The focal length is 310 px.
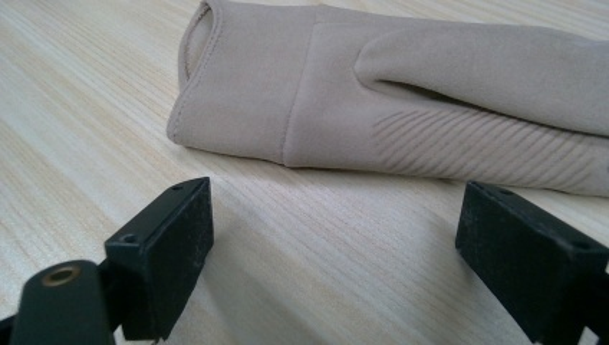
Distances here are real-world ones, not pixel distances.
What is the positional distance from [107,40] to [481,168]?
17.3 cm

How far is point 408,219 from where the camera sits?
4.26 inches

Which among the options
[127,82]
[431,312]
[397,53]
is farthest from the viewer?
[127,82]

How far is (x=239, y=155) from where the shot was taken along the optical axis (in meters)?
0.118

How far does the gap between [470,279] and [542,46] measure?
0.282 feet

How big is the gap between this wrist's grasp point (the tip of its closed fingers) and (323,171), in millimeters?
10

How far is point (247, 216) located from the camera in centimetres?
10.8

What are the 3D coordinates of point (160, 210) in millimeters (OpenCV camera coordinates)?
(-33, 9, 71)

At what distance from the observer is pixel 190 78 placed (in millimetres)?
123

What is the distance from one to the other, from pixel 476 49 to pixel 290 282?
10.4 cm

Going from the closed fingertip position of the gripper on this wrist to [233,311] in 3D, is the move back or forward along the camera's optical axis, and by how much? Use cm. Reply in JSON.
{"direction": "back", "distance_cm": 1.8}

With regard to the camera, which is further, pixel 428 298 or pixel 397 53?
pixel 397 53

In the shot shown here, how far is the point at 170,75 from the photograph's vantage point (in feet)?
0.459

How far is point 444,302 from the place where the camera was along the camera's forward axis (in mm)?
95

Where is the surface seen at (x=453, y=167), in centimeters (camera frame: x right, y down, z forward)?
(5.1, -0.2, 10.7)

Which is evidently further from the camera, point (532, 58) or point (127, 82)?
point (127, 82)

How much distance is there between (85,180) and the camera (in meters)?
0.115

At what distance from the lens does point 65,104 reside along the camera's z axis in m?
0.132

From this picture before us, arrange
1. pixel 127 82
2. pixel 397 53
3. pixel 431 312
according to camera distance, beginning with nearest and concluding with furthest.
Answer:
pixel 431 312 → pixel 397 53 → pixel 127 82

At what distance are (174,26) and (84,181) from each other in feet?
0.289

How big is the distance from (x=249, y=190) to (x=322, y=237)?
0.031 metres

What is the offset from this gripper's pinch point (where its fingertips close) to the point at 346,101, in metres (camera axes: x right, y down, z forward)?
(0.007, -0.035, 0.003)

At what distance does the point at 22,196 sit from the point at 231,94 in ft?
0.278

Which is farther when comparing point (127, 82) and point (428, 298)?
point (127, 82)

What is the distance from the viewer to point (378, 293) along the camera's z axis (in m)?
0.097

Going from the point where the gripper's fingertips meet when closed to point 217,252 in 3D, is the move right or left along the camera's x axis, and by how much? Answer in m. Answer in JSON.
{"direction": "left", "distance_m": 0.037}

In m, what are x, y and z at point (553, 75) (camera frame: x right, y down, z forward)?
(0.087, -0.034, 0.107)
